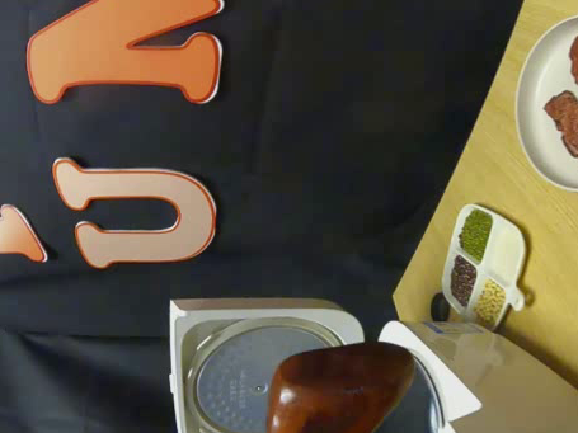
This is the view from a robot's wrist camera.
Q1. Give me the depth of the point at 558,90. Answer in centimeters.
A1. Close to 36.2 centimeters.

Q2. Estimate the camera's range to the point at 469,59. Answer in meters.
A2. About 0.534 meters from the camera.

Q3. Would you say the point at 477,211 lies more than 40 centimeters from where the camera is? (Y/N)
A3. Y

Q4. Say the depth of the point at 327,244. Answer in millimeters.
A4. That's 799 millimeters.

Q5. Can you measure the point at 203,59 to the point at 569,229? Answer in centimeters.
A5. That's roughly 52.3 centimeters.

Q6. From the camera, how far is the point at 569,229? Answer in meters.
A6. The point at 569,229 sits about 0.358 meters away.

